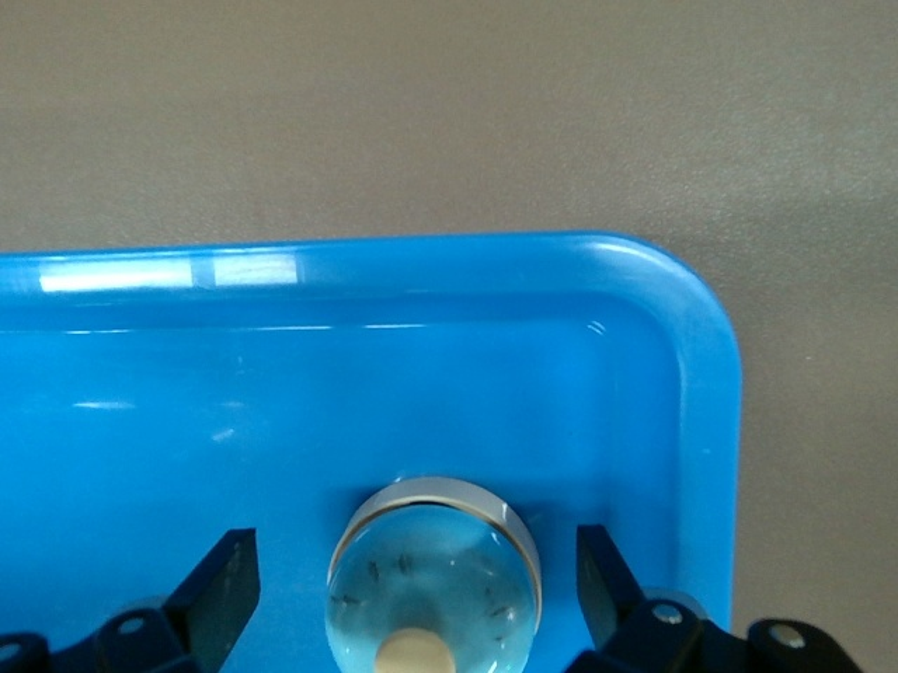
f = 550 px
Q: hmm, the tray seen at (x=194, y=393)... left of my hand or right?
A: That's left.
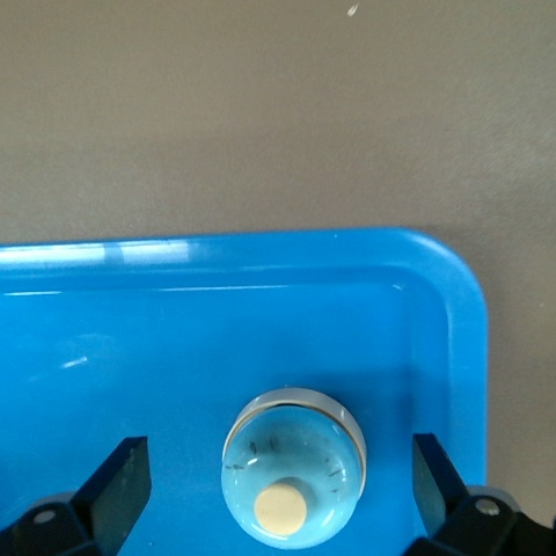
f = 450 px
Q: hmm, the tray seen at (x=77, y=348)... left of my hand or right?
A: That's left.
